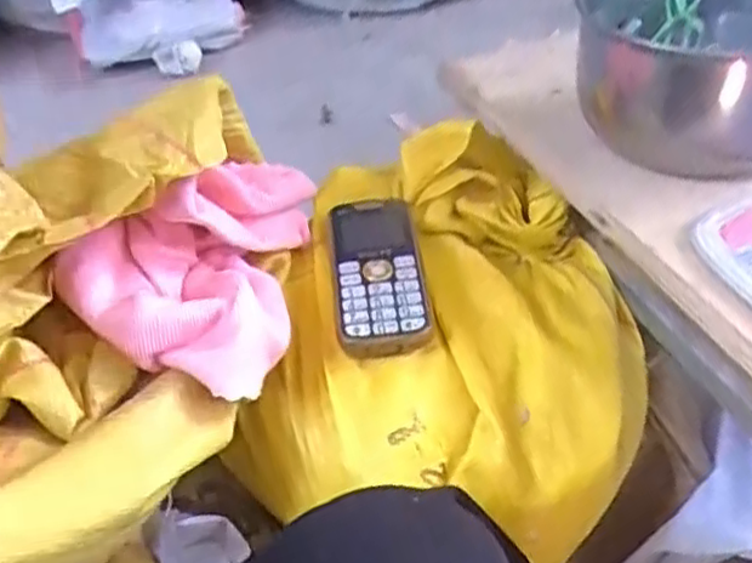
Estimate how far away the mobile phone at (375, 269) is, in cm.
51.7
